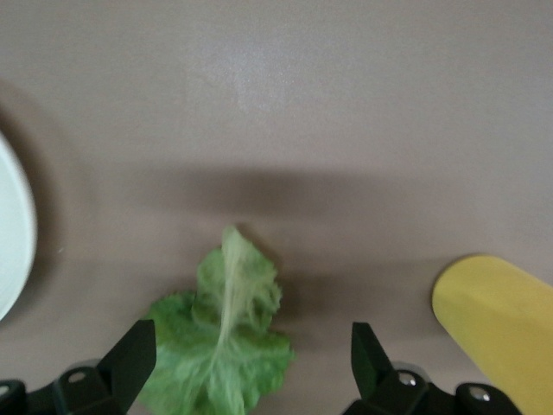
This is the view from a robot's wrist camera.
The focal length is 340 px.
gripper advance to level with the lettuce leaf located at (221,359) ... 6.3 centimetres
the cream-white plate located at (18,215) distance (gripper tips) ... 17.6 centimetres
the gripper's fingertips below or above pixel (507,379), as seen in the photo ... above
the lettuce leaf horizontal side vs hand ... left
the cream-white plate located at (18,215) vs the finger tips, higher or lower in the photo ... higher
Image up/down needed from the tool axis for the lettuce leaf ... down
